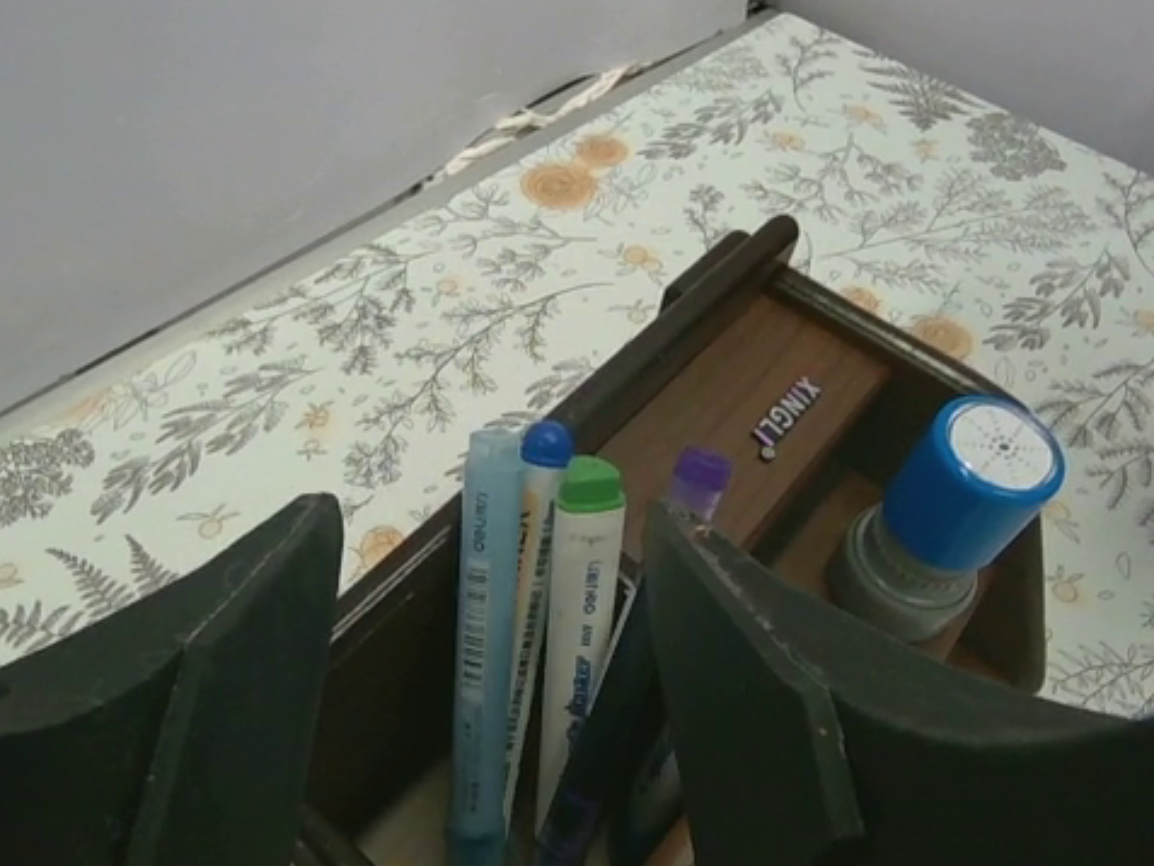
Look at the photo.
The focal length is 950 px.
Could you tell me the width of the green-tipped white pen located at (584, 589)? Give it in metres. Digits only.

0.012

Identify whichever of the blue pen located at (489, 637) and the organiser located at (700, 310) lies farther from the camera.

organiser

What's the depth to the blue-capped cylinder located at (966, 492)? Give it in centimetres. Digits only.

19.2

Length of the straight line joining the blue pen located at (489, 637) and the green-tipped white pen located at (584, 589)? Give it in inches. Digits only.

0.8

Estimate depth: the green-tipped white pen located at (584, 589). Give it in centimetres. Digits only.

17.9

